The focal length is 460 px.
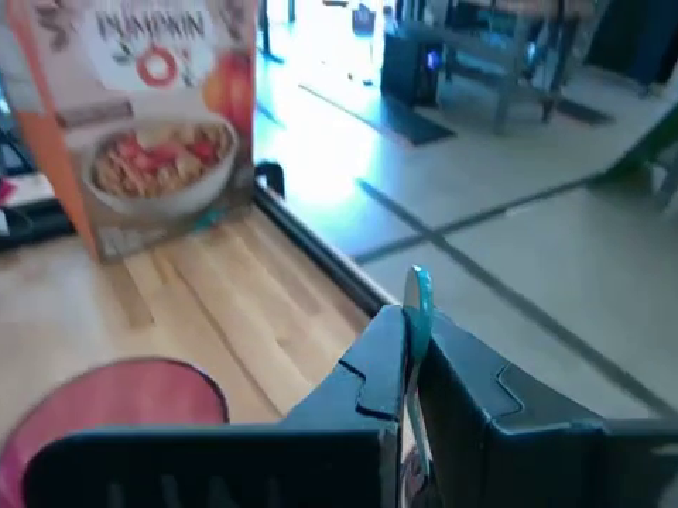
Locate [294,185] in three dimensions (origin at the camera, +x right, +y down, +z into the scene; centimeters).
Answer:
(-23.5, -37.2, 249.4)

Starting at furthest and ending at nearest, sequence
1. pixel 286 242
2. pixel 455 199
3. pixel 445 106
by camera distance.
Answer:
pixel 445 106 > pixel 455 199 > pixel 286 242

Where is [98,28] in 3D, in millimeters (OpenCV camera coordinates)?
(-229, -216, 453)

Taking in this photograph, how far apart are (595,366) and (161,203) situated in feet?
5.04

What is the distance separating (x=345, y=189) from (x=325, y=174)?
0.21 metres

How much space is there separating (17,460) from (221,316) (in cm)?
29.1

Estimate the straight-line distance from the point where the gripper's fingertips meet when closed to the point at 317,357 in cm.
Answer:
35.4

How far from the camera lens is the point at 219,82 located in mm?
545

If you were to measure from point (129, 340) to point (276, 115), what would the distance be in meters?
3.08

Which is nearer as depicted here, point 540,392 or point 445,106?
point 540,392

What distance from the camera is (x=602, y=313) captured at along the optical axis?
175.2 cm

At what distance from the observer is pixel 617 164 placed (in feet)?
8.90

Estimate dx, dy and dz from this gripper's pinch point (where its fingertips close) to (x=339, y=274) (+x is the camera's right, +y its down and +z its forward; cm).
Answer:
(-1.8, 0.6, 44.5)

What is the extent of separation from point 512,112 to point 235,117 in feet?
11.99

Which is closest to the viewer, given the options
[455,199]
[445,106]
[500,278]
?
[500,278]

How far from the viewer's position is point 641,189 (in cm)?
268.6

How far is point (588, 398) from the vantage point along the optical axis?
141.1cm

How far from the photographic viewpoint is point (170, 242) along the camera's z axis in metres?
0.60

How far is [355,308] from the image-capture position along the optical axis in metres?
0.52

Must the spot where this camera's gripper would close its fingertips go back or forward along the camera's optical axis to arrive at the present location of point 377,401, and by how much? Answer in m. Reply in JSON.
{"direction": "back", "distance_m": 0.046}

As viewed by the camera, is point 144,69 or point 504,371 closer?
point 504,371

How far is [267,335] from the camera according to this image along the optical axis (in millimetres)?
472

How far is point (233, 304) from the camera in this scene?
508 mm

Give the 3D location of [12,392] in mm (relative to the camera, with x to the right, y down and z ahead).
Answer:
(-283, 121, 419)

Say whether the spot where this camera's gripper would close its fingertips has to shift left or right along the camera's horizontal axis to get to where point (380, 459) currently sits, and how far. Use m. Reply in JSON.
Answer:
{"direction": "left", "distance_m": 0.017}

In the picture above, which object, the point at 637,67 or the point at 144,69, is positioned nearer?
the point at 144,69

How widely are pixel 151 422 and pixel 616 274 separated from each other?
2218 millimetres
